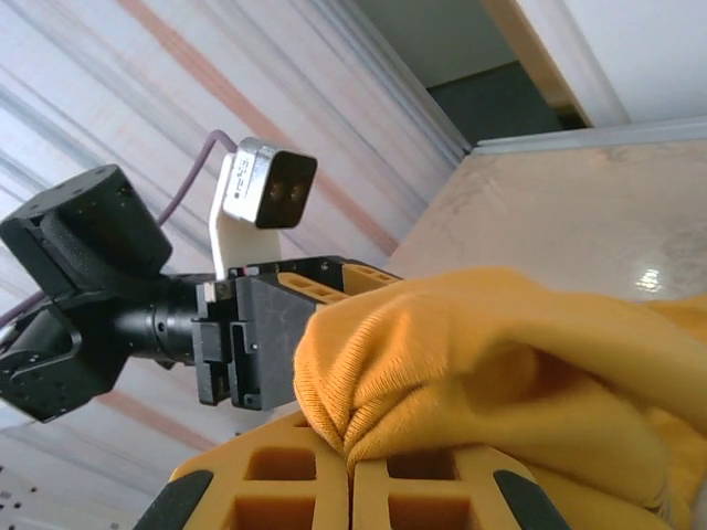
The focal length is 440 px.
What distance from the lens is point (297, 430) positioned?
7.6 centimetres

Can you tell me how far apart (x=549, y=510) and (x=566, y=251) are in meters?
0.535

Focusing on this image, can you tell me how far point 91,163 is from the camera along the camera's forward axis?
2.180ft

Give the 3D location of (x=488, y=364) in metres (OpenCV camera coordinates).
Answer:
(0.025, 0.018, 0.077)

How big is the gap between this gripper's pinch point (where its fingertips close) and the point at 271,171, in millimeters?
147

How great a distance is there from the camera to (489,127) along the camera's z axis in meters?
2.552

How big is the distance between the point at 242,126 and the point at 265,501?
0.756 m

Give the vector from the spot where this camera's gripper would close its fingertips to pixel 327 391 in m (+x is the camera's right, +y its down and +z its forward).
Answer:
(-0.004, -0.014, -0.025)

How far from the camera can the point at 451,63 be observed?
323.3 centimetres

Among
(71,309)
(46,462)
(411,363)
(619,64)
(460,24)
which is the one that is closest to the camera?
(411,363)

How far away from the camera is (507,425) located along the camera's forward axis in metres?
0.076

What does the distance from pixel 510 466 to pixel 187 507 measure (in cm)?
4.6

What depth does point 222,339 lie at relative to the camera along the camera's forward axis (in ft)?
0.654

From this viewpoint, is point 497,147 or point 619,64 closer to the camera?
point 619,64

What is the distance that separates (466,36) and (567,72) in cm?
260.7

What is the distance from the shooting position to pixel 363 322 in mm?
74

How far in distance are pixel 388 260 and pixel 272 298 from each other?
2.144 feet

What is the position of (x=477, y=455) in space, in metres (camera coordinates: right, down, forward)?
(0.020, 0.030, 0.068)

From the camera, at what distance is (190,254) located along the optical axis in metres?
0.746

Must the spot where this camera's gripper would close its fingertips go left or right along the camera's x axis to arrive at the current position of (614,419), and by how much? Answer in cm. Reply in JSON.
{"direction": "right", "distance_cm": 5.2}

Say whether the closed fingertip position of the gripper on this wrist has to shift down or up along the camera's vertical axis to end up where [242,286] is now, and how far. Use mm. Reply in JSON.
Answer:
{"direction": "up", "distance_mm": 23}

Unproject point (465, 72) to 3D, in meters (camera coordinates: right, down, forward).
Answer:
(0.852, -1.411, 3.214)

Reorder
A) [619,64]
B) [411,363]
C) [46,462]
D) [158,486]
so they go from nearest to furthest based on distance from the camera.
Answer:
[411,363]
[619,64]
[46,462]
[158,486]

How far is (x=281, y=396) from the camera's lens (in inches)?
7.37

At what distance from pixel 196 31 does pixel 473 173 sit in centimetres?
53.0
